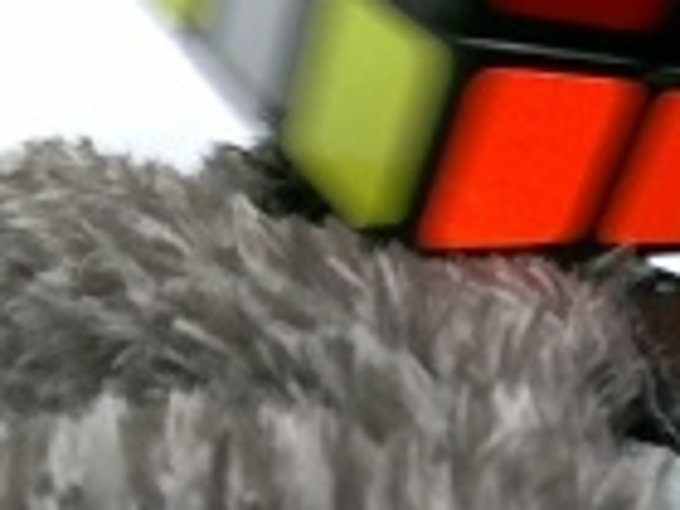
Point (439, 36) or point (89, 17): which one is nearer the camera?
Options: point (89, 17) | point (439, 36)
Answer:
point (439, 36)
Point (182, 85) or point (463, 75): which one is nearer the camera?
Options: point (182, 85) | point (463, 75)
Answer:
point (463, 75)
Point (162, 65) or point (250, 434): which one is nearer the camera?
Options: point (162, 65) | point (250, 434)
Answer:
point (250, 434)
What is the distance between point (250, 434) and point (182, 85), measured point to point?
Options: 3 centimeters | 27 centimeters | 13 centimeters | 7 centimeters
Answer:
27 centimeters
